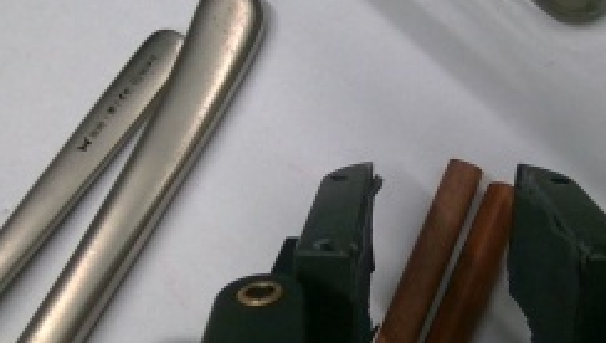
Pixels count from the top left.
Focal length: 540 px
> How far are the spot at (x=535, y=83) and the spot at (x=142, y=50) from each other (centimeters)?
I get 9.9 cm.
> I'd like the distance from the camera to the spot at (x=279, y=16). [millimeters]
144 mm, roughly.
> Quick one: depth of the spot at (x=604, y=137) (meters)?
Around 0.114 m.
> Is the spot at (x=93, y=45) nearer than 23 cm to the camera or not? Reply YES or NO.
YES
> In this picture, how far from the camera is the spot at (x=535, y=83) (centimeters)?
It's about 12.2 cm away.
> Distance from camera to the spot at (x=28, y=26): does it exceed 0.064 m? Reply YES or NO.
YES
